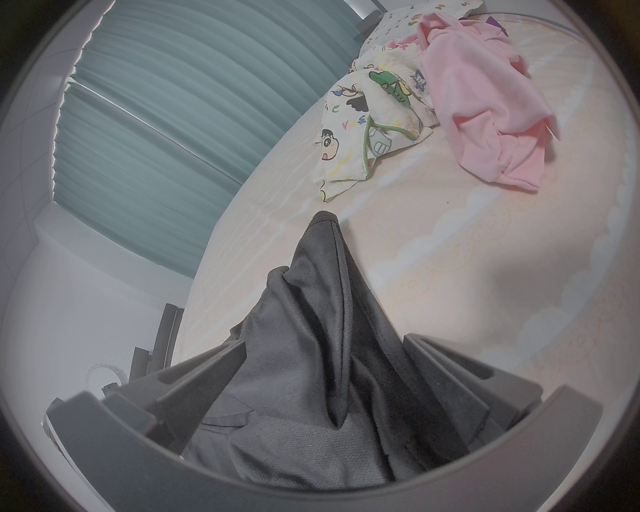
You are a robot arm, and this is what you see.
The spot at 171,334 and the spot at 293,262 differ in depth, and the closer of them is the spot at 293,262.
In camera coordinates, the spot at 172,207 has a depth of one hundred forty-two centimetres.
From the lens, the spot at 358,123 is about fifteen centimetres away.
